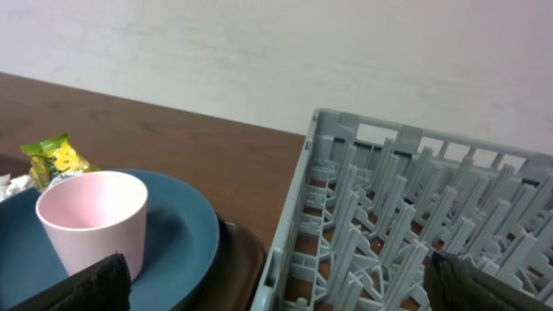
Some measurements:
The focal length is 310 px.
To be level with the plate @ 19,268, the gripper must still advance 5.0 in.
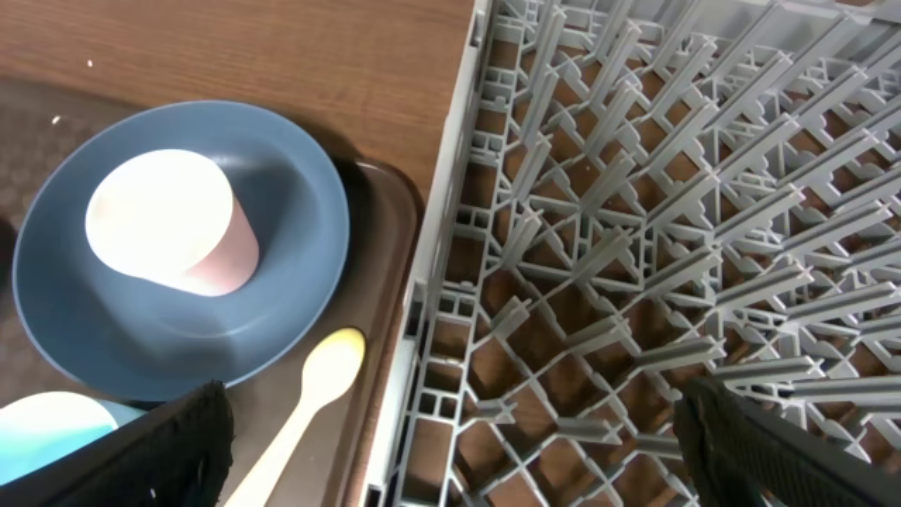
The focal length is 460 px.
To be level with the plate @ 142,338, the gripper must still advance 7.0 in.
